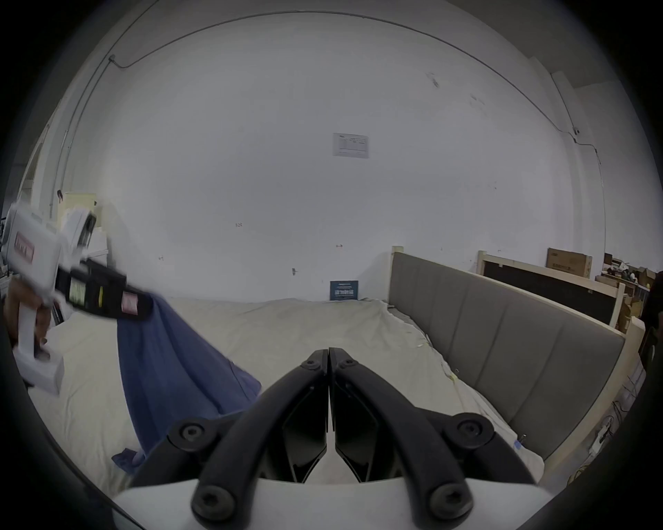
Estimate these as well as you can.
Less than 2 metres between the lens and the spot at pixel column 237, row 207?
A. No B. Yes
B.
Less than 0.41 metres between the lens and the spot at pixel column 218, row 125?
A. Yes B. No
B.
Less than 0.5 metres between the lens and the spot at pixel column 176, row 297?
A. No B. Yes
A.
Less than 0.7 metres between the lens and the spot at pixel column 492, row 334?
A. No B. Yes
B.
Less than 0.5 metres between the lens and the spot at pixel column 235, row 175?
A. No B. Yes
A.
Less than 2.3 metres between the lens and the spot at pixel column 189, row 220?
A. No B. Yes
B.
